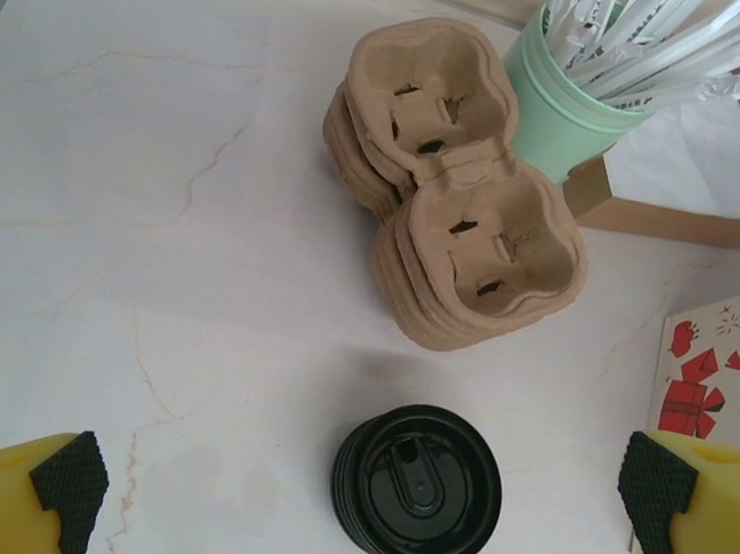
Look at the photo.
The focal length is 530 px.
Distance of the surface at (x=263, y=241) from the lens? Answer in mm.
399 mm
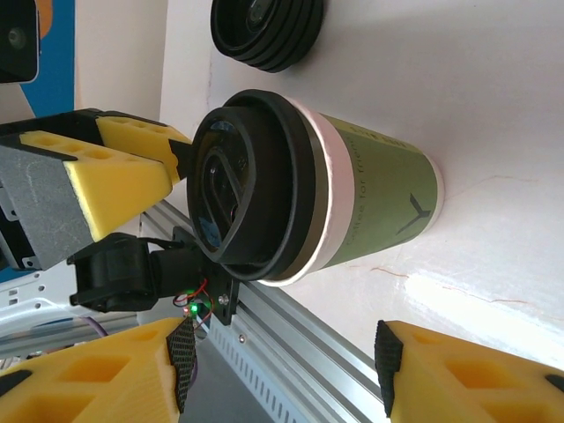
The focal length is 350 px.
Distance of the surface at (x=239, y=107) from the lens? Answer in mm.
141 mm
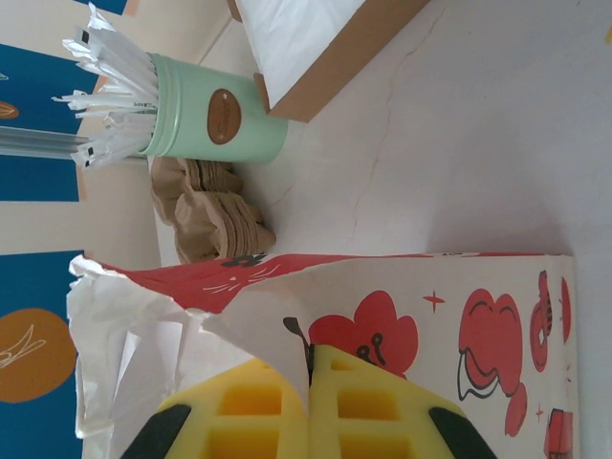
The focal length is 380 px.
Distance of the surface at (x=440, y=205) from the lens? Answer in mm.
309 mm
